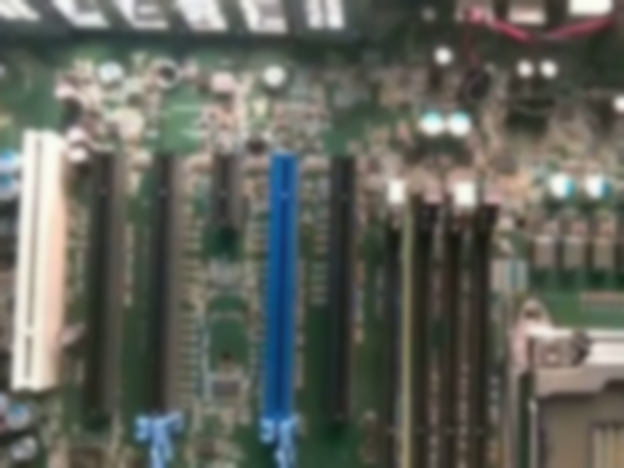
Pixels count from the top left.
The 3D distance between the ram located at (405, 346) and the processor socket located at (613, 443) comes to 3.2 inches.
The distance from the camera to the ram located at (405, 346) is 8.6 inches.
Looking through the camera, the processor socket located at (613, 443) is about 8.4 inches away.
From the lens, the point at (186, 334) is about 9.0 inches away.
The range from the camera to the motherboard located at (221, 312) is 9.0 inches.
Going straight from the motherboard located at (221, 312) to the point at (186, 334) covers 0.6 inches.
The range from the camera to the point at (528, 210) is 8.9 inches.
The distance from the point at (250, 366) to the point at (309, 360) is 0.8 inches.
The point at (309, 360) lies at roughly 8.8 inches from the camera.
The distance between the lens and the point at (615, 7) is 7.9 inches.
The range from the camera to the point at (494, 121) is 9.0 inches.
